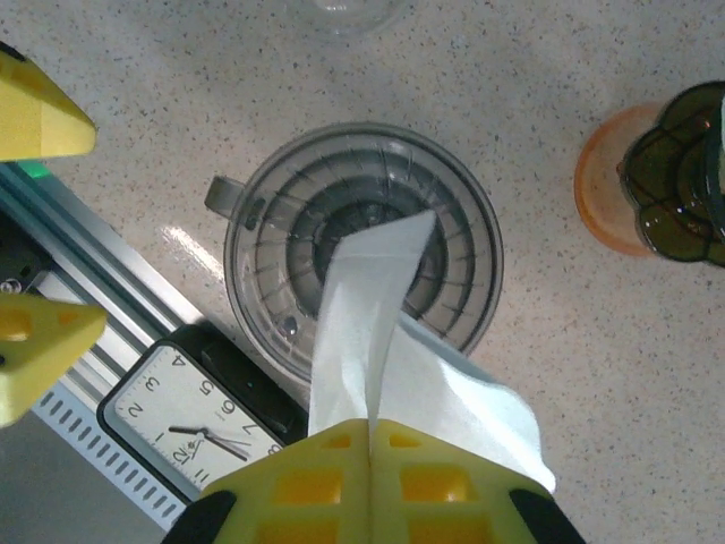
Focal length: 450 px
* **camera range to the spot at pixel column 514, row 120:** 31.7 cm
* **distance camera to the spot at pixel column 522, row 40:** 30.8 cm
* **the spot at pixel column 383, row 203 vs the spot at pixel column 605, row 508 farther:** the spot at pixel column 605, row 508
